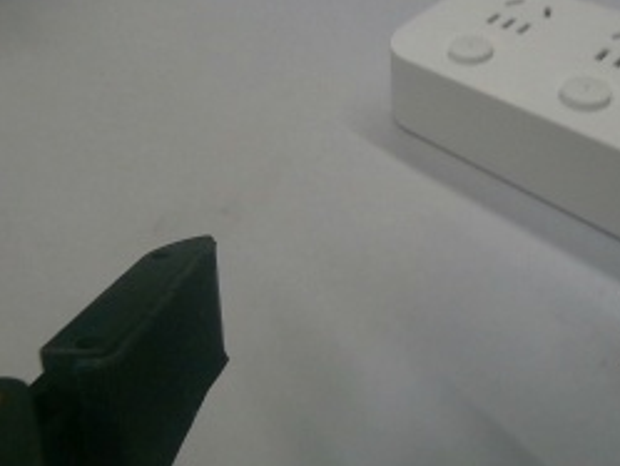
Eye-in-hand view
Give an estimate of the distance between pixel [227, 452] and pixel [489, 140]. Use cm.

roughly 11.9cm

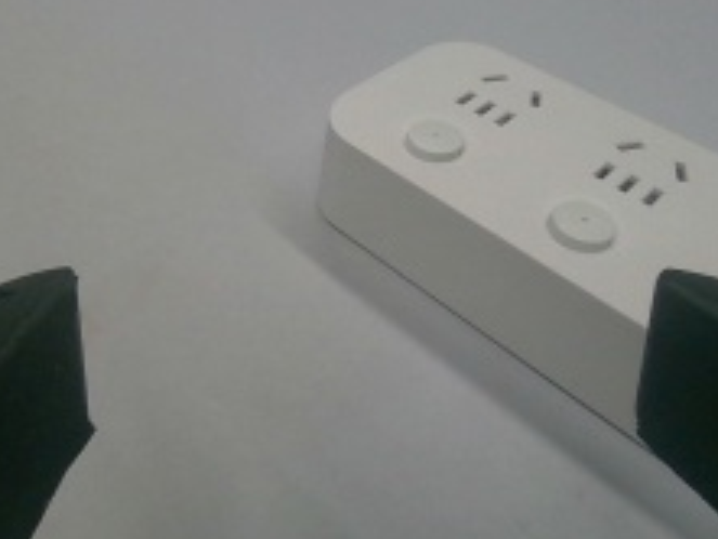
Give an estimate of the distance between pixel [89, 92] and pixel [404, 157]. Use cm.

roughly 12.2cm

